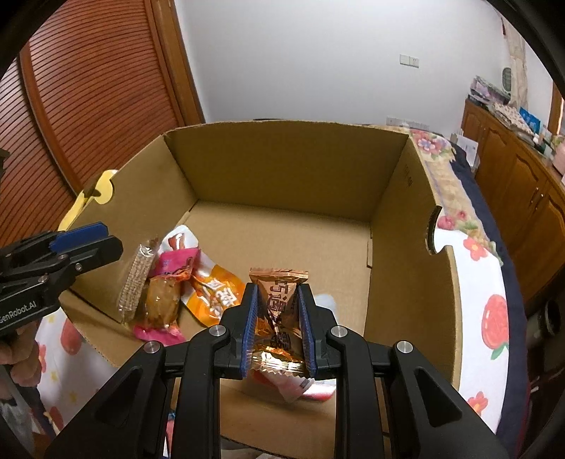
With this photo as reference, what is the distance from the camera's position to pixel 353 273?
0.219 metres

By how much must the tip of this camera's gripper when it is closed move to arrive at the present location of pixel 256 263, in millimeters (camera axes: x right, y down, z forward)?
(-24, -3, 114)

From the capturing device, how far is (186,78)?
1.541 meters

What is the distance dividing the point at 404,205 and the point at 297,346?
0.139 meters

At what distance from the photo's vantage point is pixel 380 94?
1.412 m

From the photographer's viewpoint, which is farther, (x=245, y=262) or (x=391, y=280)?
(x=245, y=262)

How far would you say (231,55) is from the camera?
143.1 cm

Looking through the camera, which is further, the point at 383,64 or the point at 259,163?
the point at 383,64

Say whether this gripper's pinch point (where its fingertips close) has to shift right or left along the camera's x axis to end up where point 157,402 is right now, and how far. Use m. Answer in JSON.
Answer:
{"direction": "left", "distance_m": 0.039}

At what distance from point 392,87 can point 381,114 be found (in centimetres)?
29.1

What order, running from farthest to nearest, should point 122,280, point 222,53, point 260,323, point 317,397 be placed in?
point 222,53 > point 122,280 > point 317,397 > point 260,323

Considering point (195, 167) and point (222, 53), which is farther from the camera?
point (222, 53)

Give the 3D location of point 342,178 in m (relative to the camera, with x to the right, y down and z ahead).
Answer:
(0.073, -0.062, 0.228)

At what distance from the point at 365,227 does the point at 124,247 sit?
29.7 centimetres

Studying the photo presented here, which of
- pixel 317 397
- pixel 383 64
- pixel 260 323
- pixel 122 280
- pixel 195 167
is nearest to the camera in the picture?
pixel 260 323

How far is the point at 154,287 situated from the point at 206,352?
0.511 ft

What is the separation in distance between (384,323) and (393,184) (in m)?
0.135

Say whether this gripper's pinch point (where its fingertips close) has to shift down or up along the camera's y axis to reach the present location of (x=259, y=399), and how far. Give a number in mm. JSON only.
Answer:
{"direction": "down", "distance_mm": 105}

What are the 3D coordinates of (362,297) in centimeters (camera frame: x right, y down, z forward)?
(8.5, 6.3, 19.9)

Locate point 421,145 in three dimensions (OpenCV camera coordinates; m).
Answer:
(0.744, -0.453, 0.873)

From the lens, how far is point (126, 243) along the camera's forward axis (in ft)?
0.716

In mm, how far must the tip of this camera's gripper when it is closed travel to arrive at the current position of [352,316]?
101

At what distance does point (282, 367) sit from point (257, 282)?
49mm

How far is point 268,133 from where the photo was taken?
0.216 m

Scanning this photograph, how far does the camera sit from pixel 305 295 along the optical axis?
0.355ft

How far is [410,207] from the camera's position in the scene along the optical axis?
0.471 feet

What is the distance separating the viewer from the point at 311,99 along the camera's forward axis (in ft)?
5.394
